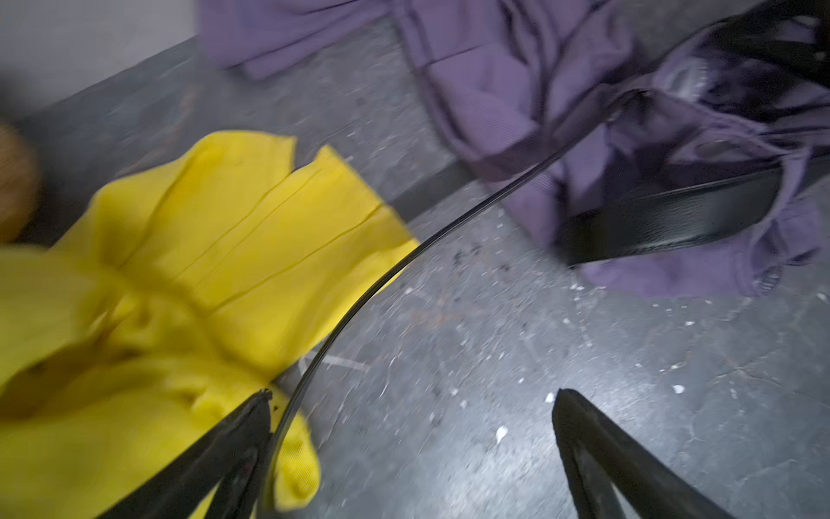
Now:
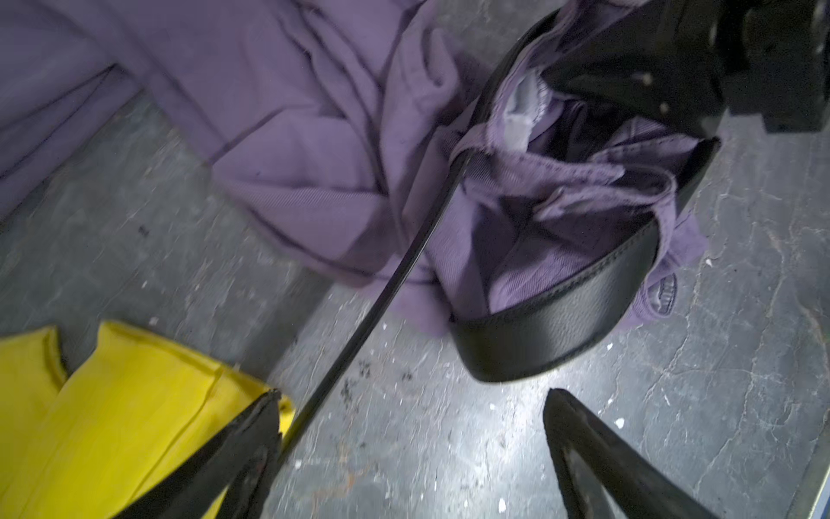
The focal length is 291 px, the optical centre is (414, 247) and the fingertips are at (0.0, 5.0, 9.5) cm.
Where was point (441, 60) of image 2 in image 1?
[622, 35]
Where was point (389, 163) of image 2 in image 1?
[552, 101]
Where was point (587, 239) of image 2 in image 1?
[710, 182]
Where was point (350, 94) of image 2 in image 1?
[534, 49]
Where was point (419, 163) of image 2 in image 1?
[575, 106]
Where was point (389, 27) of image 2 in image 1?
[578, 10]
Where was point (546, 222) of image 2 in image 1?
[674, 170]
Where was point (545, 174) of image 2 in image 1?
[692, 117]
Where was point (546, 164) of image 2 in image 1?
[697, 108]
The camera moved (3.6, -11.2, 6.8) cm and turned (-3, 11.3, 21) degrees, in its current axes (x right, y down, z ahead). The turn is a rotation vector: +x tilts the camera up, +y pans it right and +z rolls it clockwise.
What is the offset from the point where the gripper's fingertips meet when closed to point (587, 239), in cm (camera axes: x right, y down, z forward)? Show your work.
Match in image 1: (710, 182)
Lens distortion: small
Corrected for the turn = (710, 182) rotated by (3, -11.3, -21) degrees = (579, 97)
Parallax in y = 97 - 239 = -142 px
Pixels from centre = 97 - 247 = -150 px
Depth = (focal length * move down - pixels from centre * move ahead) / parallax = (291 * (-11.2) - (-150) * 6.8) / (-142) = (-3259.2 - (-1020)) / (-142) = -2239.2 / (-142) = 15.8 cm
Right of the camera = (x - centre x) * depth / focal length = (587 - 414) * 15.8 / 291 = 9.4 cm
Down from the camera = (y - centre y) * depth / focal length = (239 - 247) * 15.8 / 291 = -0.4 cm
Offset = (right, down, depth) - fingertips = (9.4, -0.4, 15.8) - (0.0, 5.0, 9.5) = (9.4, -5.4, 6.3) cm
Between the fingers? no
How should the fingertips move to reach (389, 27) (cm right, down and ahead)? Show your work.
Match in image 1: (578, 10)
Lens distortion: small
Corrected for the turn = (578, 10) rotated by (3, -11.3, -21) degrees = (422, -34)
Parallax in y = -34 - 27 = -61 px
Pixels from centre = -34 - 247 = -281 px
Depth = (focal length * move down - pixels from centre * move ahead) / parallax = (291 * (-11.2) - (-281) * 6.8) / (-61) = (-3259.2 - (-1910.8)) / (-61) = -1348.4 / (-61) = 22.1 cm
Right of the camera ~ -1.9 cm
Down from the camera ~ -15.7 cm
Offset = (right, down, depth) - fingertips = (-1.9, -15.7, 22.1) - (0.0, 5.0, 9.5) = (-1.9, -20.7, 12.6) cm
Between the fingers? no
